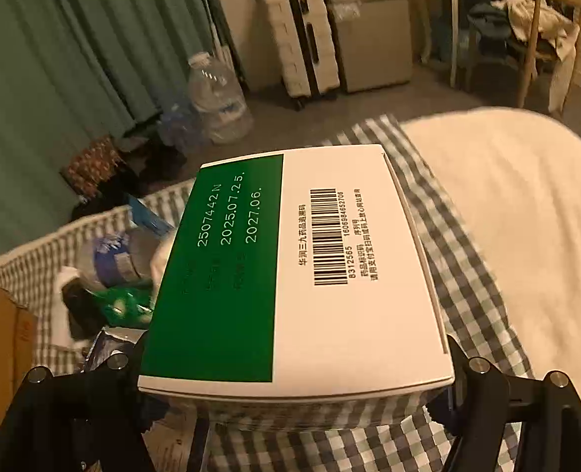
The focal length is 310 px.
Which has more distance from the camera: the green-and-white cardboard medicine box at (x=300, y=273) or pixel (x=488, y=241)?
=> Pixel (x=488, y=241)
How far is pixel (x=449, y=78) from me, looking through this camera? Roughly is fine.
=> Roughly 139 centimetres
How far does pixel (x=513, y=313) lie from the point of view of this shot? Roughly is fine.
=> Roughly 20 centimetres
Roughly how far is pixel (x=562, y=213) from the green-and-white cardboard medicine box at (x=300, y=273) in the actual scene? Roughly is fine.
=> Roughly 31 centimetres
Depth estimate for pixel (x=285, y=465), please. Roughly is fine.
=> Roughly 18 centimetres
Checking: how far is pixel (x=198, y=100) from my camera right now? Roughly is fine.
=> Roughly 126 centimetres
